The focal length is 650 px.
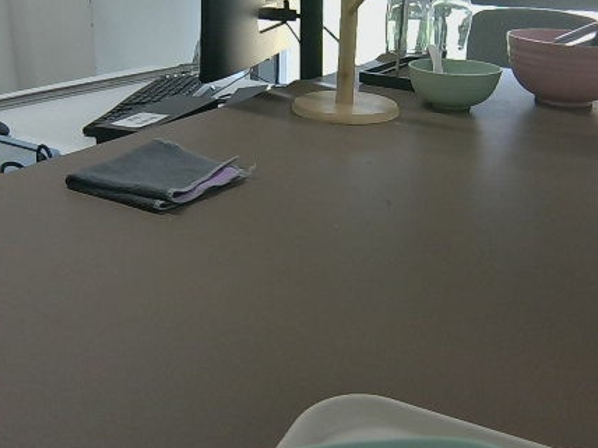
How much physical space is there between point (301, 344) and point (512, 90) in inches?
32.04

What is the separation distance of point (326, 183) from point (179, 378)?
318 millimetres

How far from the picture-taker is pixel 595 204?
1.945ft

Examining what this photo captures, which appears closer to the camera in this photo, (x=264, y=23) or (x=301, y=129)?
(x=301, y=129)

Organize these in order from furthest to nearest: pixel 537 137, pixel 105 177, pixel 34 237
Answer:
1. pixel 537 137
2. pixel 105 177
3. pixel 34 237

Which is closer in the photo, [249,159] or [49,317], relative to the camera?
[49,317]

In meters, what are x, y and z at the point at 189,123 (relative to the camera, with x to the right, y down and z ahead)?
(-0.139, -0.128, 0.826)

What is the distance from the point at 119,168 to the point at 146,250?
162 millimetres

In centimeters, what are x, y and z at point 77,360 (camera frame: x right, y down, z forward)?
(-12.1, 7.5, 36.4)

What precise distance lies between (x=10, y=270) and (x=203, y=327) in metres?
0.16

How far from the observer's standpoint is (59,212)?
55.3cm

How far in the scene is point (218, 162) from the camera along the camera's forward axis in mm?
657

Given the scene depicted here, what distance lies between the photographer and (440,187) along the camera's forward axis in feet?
2.05

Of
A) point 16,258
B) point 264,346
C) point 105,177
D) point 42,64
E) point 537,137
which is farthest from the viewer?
point 42,64

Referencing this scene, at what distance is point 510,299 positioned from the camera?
1.419 feet

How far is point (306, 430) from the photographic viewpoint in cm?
30.0

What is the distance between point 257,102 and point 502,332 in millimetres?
624

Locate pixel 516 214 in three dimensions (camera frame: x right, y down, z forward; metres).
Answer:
(0.192, -0.009, 0.568)

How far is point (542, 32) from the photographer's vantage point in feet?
3.40

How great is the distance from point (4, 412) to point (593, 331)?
33.3 cm

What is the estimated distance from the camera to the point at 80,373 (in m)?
0.35

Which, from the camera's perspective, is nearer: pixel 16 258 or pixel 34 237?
pixel 16 258

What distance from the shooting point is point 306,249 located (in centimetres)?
49.7
